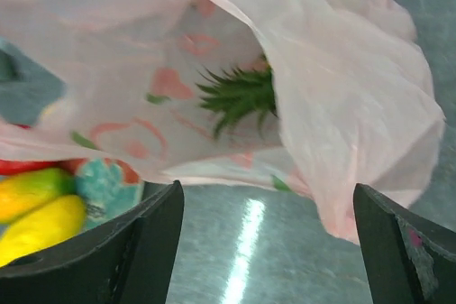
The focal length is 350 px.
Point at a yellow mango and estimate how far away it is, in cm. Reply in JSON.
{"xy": [18, 194], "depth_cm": 44.1}
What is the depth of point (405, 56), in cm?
26.6
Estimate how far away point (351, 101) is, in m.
0.238
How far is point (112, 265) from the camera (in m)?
0.083
